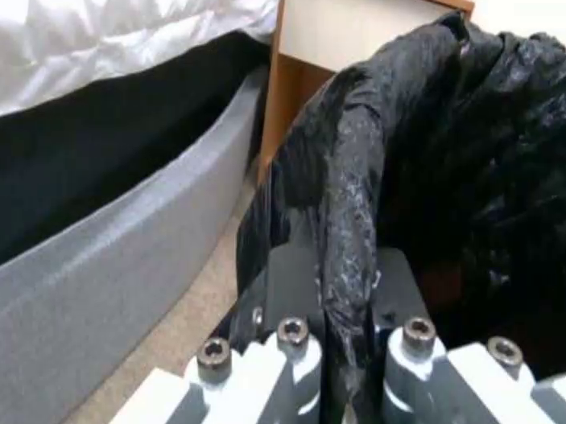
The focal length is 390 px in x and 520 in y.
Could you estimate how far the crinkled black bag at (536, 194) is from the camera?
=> around 0.195m
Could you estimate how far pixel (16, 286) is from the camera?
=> around 0.419m
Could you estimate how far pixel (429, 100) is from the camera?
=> around 0.163m
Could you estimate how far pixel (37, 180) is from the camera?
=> around 0.439m
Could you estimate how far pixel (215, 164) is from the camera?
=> around 0.728m
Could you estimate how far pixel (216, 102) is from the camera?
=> around 0.812m
